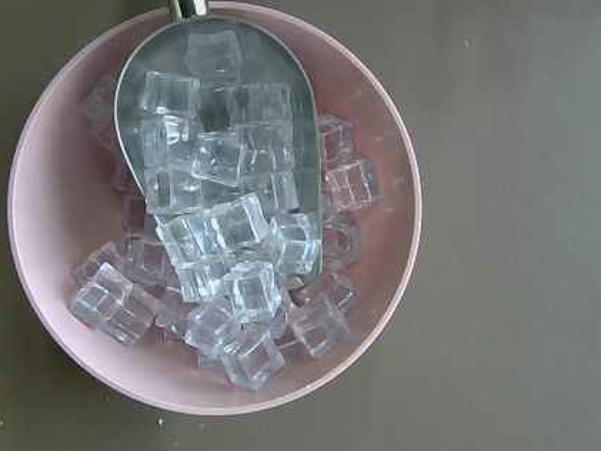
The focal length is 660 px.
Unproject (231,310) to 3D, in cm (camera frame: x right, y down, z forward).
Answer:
(-3.4, 4.2, 32.7)

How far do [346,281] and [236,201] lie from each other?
78 millimetres

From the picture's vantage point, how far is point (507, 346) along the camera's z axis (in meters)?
0.424

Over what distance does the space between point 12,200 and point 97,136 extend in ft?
0.225

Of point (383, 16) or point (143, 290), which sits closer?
point (143, 290)

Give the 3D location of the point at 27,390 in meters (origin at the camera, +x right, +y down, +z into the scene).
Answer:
(-0.168, 0.102, 0.397)

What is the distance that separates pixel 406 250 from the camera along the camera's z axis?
32.7cm

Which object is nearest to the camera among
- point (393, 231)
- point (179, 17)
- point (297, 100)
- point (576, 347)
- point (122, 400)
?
point (179, 17)

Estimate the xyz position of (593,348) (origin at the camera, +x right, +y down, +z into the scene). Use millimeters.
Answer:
(182, 77, 428)

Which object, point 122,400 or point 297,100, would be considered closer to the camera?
point 297,100

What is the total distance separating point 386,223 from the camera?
1.164ft

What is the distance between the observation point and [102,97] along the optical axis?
0.338m

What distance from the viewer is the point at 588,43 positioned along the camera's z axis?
433 millimetres

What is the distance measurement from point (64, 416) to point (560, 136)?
0.355 m

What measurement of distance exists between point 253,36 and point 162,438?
248mm

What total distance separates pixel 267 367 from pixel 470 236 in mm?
165

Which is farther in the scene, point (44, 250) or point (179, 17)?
point (44, 250)

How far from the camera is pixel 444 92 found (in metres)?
0.424

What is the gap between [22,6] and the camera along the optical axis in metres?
0.403

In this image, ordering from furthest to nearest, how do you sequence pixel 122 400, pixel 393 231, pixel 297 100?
pixel 122 400, pixel 393 231, pixel 297 100

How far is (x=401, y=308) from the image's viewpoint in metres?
0.419

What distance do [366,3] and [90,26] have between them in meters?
0.175

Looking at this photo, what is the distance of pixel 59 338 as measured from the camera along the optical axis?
12.06 inches
